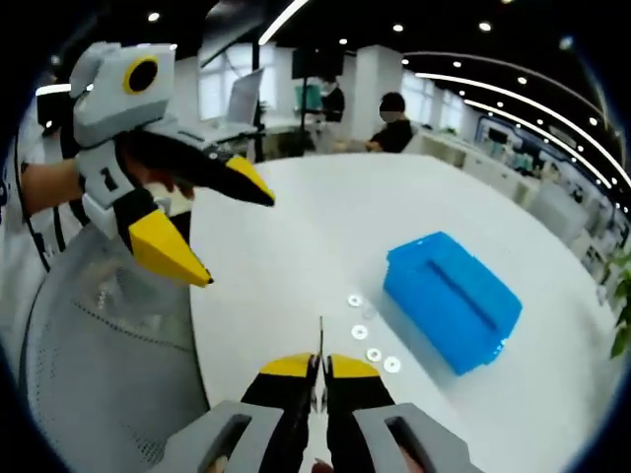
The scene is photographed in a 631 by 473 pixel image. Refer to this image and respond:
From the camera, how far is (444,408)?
0.135 metres

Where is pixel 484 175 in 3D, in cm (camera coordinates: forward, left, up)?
(175.4, -194.8, 87.7)

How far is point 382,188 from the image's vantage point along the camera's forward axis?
20.56 inches

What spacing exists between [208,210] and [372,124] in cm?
336.6

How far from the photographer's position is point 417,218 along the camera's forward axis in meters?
0.410

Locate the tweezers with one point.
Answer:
(321,339)

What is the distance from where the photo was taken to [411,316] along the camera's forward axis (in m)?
0.221

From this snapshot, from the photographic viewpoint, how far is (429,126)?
373.3 cm

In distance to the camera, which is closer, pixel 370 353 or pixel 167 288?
pixel 370 353

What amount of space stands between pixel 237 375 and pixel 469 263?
0.316 metres

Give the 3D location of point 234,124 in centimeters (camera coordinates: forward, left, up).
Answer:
(71.1, 35.4, 53.0)

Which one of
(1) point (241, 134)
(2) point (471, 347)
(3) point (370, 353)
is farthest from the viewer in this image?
(1) point (241, 134)

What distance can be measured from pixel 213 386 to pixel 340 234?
0.293 meters

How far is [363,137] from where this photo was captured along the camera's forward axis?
3178 mm

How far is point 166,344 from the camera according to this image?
0.585ft

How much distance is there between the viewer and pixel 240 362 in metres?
0.180

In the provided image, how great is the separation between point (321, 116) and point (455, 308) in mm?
2237
